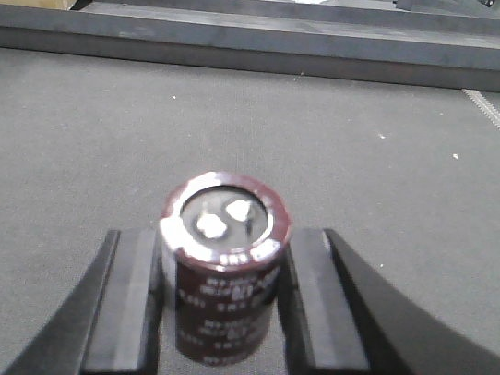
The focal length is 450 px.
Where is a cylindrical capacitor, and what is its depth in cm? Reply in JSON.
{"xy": [225, 223], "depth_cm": 10.4}
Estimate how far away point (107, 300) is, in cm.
8.7
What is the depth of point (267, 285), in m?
0.10
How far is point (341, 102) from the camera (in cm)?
74.4
